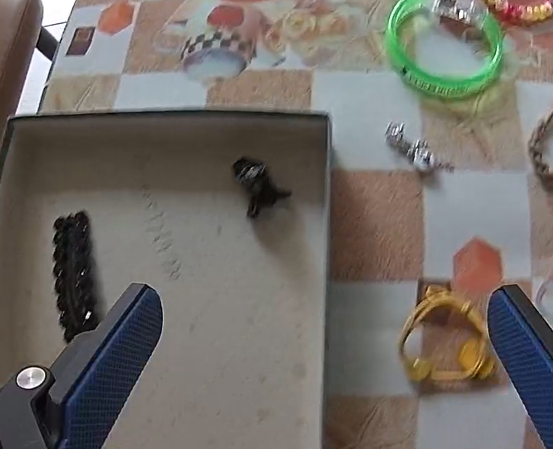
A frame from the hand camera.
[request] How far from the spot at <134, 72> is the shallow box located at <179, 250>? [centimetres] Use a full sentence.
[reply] The vector from the shallow box located at <179, 250> to the spot at <134, 72> has a length of 12.8 cm.
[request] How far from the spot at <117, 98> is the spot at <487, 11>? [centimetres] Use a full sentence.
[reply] The vector from the spot at <487, 11> to the spot at <117, 98> has a length of 26.4 cm.
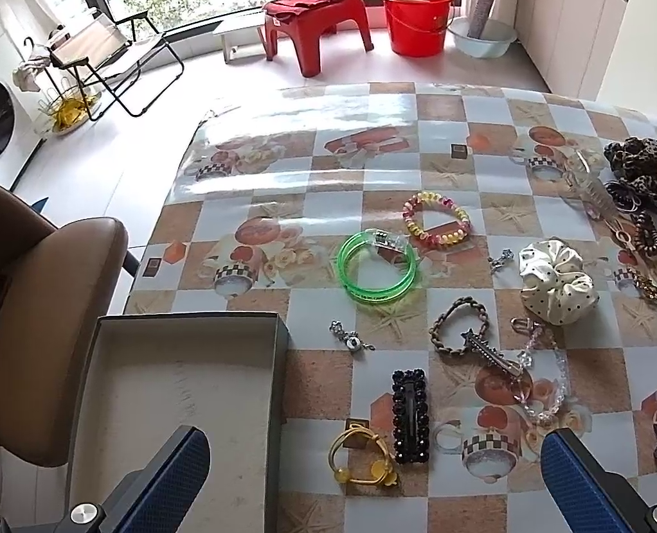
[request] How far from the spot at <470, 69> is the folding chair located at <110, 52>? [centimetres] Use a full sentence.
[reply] The vector from the folding chair located at <110, 52> to the spot at <470, 69> has a length of 184.6 cm.
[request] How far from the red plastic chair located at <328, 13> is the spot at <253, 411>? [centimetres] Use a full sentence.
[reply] The vector from the spot at <253, 411> to the red plastic chair located at <328, 13> has a length of 165.3 cm.
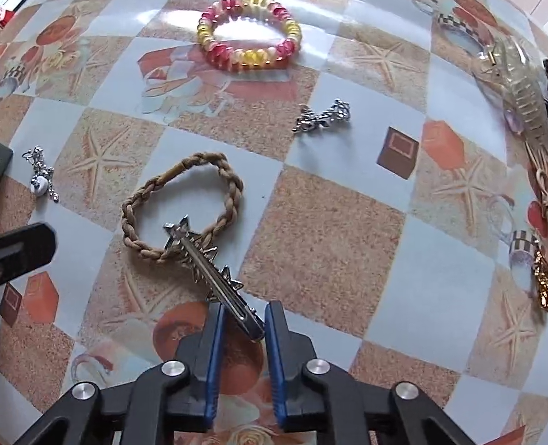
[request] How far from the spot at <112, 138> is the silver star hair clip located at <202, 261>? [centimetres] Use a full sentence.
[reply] The vector from the silver star hair clip located at <202, 261> to the spot at <112, 138> has a length of 9.3 cm.
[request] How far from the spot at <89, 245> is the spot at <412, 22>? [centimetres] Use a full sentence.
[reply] The vector from the spot at <412, 22> to the spot at <89, 245> has a length of 26.3 cm.
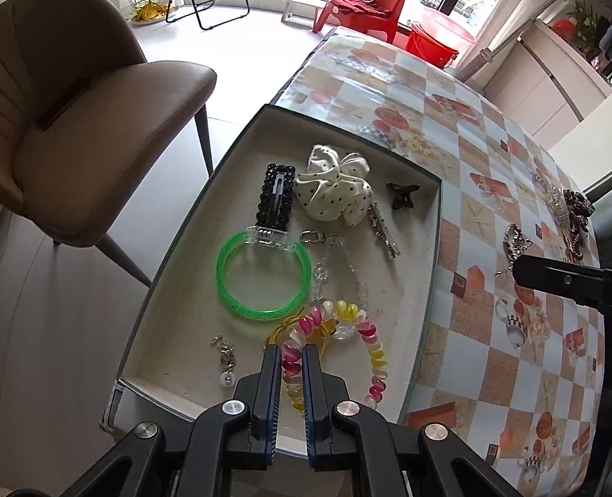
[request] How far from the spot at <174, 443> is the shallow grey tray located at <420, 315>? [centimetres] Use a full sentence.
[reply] The vector from the shallow grey tray located at <420, 315> to the spot at <174, 443> has a length of 21.8 cm.
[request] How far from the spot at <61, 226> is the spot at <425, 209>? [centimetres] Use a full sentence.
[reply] The vector from the spot at <425, 209> to the spot at <61, 226> has a length of 52.5 cm.
